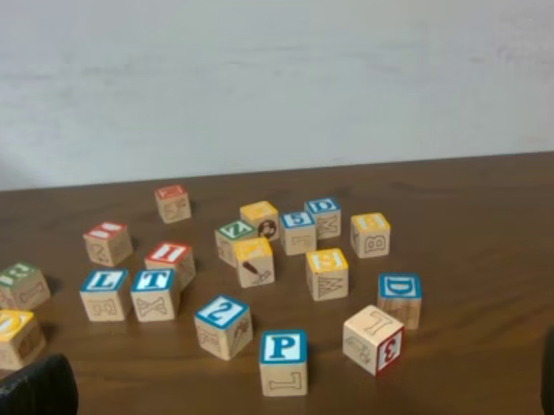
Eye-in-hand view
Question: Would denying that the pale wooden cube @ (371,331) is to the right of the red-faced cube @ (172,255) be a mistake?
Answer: yes

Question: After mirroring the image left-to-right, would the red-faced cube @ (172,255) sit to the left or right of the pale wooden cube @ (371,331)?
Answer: right

